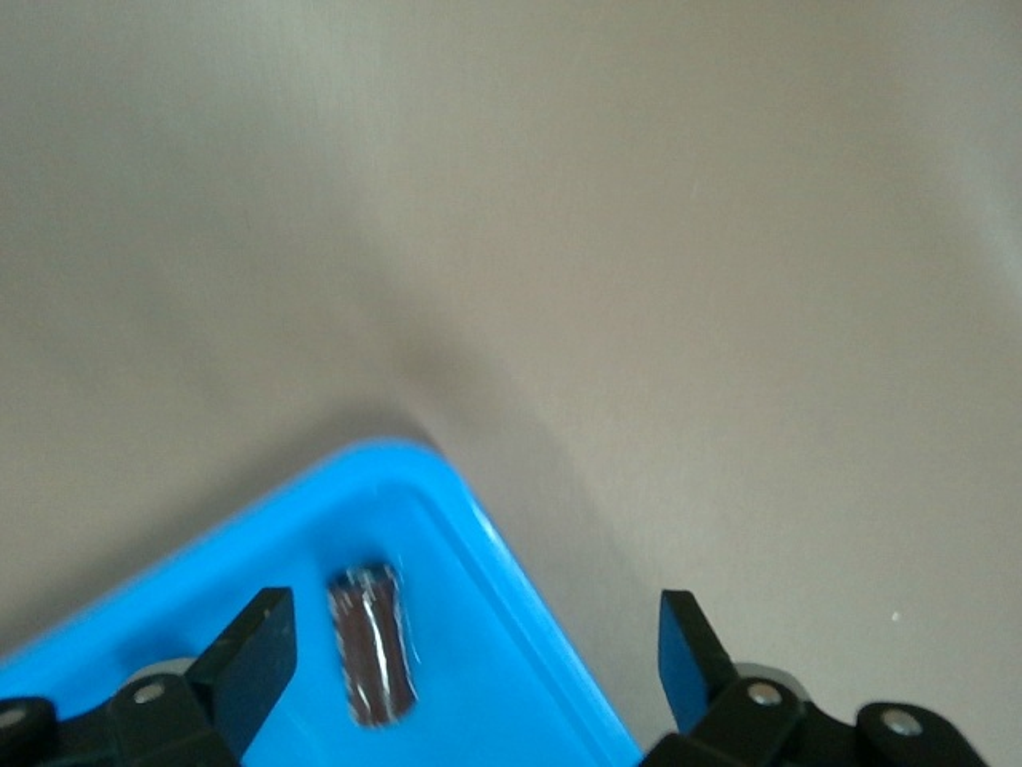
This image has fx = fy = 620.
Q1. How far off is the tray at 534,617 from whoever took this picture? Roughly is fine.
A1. Around 25 centimeters

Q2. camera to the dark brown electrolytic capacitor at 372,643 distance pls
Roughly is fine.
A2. Around 24 centimeters

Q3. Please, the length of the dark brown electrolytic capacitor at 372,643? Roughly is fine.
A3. Around 6 centimeters

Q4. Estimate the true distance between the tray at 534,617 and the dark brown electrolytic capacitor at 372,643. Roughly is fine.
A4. Around 6 centimeters

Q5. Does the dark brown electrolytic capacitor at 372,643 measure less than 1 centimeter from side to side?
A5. No

